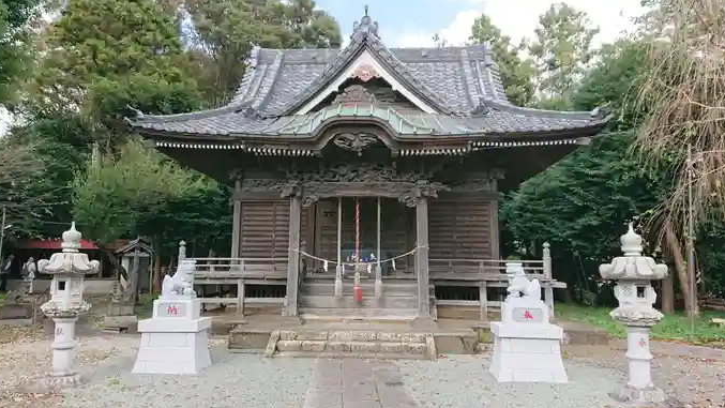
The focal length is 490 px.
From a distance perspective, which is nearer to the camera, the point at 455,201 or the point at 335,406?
the point at 335,406

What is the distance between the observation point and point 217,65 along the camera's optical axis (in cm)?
3148

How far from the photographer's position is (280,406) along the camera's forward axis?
18.5 feet

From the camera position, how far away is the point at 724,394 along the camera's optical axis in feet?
21.0

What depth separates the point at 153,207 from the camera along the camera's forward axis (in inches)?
708

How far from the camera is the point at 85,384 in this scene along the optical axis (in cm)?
648

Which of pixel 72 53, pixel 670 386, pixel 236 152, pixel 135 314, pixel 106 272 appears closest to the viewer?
pixel 670 386

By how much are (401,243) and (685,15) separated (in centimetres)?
741

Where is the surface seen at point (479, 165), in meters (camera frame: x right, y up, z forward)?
(2.81, 0.93, 11.75)

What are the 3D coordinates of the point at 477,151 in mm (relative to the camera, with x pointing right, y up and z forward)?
(2558, 1172, 10906)

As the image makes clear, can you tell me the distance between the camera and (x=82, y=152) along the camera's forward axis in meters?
23.8

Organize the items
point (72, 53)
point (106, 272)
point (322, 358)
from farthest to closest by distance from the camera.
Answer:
point (106, 272), point (72, 53), point (322, 358)

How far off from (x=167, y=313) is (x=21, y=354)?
3537 mm

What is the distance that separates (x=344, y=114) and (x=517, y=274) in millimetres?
4637

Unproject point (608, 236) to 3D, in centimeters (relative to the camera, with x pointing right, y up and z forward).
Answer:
(857, -112, 1704)

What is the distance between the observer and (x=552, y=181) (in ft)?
59.7

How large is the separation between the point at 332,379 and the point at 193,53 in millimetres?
28559

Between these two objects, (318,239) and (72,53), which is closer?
(318,239)

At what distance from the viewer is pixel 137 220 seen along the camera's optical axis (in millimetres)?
17881

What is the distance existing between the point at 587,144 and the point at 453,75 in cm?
536

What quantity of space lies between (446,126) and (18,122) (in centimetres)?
2240

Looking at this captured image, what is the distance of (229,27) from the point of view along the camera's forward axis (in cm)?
3018

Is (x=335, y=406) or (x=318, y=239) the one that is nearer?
(x=335, y=406)
